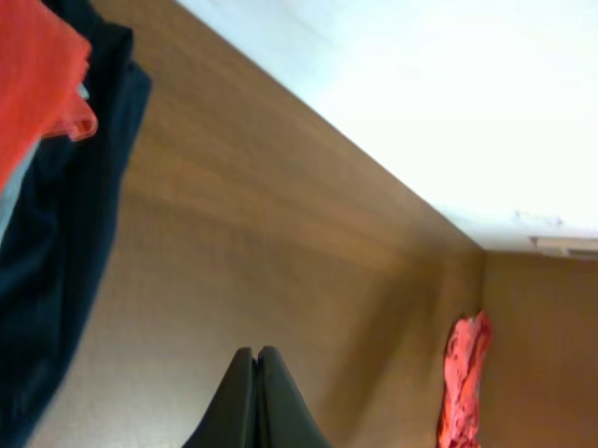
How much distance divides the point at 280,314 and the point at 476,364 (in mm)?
837

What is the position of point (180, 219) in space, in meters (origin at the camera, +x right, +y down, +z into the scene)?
(-0.092, -0.003, 0.305)

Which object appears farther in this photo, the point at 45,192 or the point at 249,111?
the point at 249,111

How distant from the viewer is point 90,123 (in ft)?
0.490

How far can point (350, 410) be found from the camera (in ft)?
1.782

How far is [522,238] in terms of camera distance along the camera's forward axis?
0.907 meters

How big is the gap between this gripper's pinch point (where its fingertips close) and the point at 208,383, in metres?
0.267

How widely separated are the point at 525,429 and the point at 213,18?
117.8 centimetres

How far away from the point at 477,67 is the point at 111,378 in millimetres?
351

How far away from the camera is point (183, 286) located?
310 mm

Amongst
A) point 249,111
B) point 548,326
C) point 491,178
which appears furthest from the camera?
point 548,326

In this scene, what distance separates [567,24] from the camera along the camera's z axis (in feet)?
0.901

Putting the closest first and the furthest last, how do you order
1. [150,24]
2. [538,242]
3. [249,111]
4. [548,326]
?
[150,24], [249,111], [538,242], [548,326]

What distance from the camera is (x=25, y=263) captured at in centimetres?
18.0

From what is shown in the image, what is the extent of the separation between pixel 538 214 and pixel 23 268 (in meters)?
0.720

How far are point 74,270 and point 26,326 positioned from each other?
0.033 metres

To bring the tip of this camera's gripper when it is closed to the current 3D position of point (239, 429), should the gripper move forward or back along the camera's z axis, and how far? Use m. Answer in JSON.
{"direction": "back", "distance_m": 0.036}

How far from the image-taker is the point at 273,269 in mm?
401

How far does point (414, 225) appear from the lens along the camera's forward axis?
2.341 feet

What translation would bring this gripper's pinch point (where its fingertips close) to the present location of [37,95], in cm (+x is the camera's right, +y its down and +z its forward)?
(-7.3, -7.5, 2.7)

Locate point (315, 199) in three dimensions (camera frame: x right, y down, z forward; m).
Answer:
(0.018, -0.027, 0.459)

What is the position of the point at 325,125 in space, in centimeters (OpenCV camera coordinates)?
(3.0, -11.4, 47.1)

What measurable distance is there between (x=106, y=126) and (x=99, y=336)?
5.41 inches

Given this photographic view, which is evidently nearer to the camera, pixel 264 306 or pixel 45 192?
pixel 45 192

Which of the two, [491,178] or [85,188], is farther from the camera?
[491,178]

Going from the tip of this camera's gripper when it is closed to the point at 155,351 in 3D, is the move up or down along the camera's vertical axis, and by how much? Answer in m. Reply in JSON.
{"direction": "down", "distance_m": 0.060}

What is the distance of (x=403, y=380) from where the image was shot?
69.1 cm
